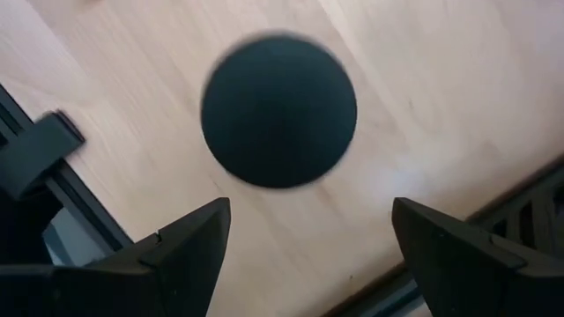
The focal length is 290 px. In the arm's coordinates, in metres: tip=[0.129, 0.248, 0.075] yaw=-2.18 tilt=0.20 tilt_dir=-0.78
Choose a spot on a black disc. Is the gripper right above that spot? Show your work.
Black disc: at (278, 104)
Spot straight below the gripper: (295, 167)
Error right in the image ≈ -0.013 m
Error up in the image ≈ 0.038 m
Image right, in the arm's axes = (cos(yaw), sin(yaw)) = (cos(-2.18), sin(-2.18)) = (-0.572, -0.820)
Image up, in the arm's axes = (-sin(yaw), cos(yaw)) = (0.820, -0.572)
Move = error right * image right + error up * image up = -0.013 * (-0.572, -0.820) + 0.038 * (0.820, -0.572) = (0.039, -0.011) m
New position = tip + move = (0.129, 0.248) + (0.039, -0.011) = (0.168, 0.237) m
Length of the move = sqrt(0.039^2 + (-0.011)^2) = 0.041 m
Lined up (within 0.02 m)? 0.041 >= 0.02, so no
